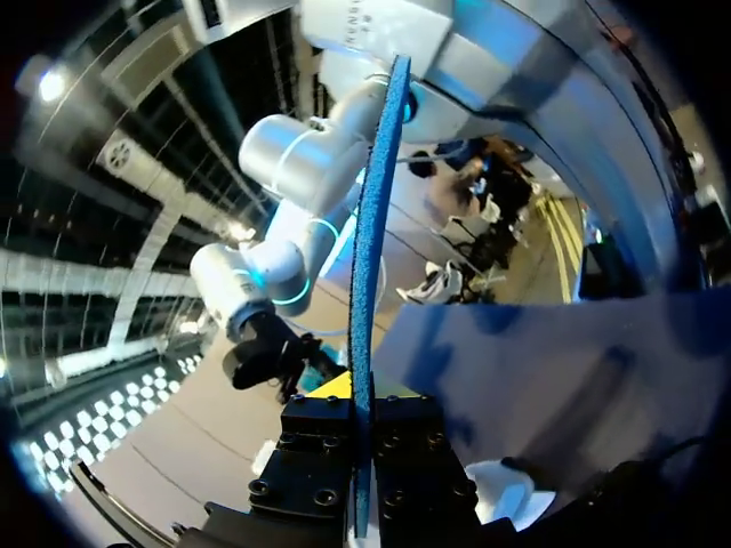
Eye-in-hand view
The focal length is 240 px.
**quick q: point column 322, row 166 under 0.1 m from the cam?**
no

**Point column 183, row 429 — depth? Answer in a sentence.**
The depth is 1.53 m.

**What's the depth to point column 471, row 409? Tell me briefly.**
Roughly 0.34 m.

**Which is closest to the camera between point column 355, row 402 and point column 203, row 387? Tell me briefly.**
point column 355, row 402

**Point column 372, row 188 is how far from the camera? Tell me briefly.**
Close to 0.07 m.

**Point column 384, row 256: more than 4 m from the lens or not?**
no

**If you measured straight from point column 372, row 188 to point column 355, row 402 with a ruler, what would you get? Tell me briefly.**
Approximately 0.07 m.

